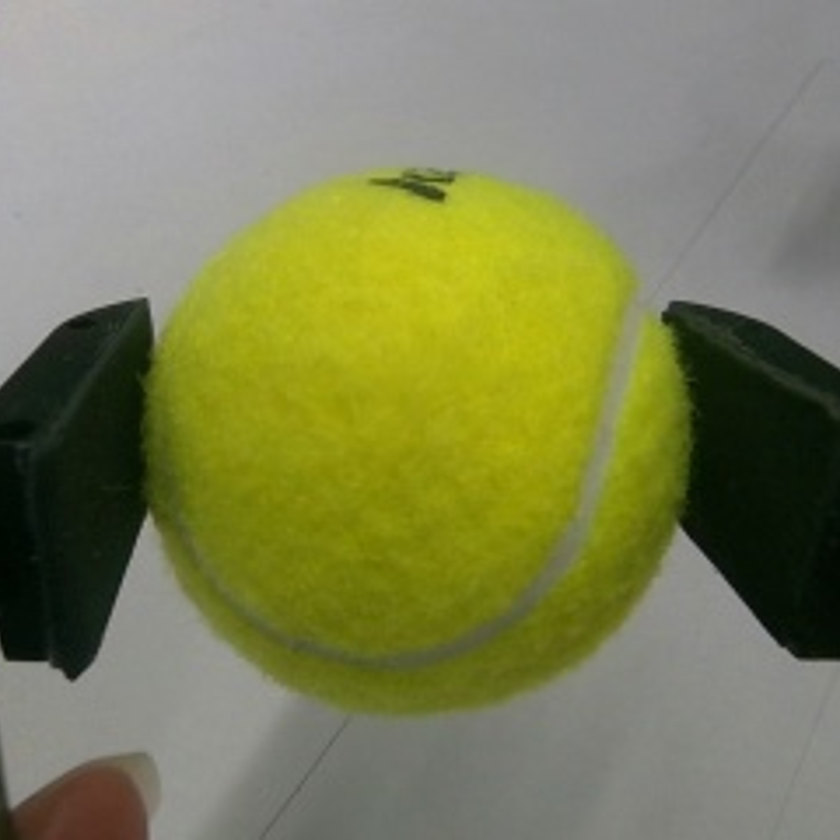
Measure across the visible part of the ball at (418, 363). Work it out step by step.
True size: about 5.1 cm
Edges: (418, 173), (418, 712)
Apparent size = 712 - 173 = 539 px
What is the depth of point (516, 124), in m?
0.306
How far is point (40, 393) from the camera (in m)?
0.080
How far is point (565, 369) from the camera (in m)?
0.062
